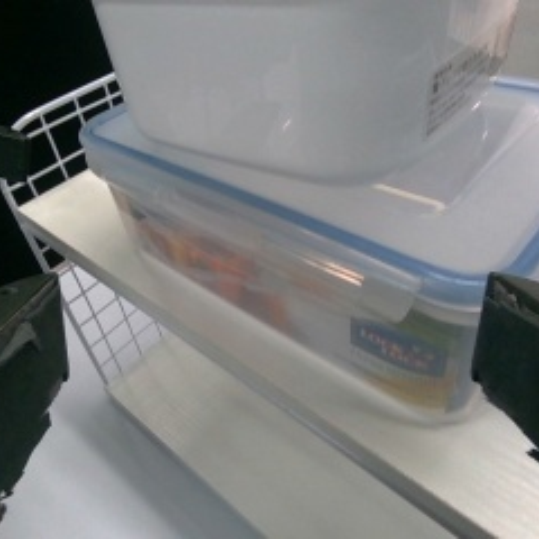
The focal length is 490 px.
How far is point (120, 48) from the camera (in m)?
0.160
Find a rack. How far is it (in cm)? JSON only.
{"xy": [272, 425], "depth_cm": 37.5}
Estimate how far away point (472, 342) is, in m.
0.134
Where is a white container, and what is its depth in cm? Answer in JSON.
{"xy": [313, 90], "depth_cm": 12.4}
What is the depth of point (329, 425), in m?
0.166
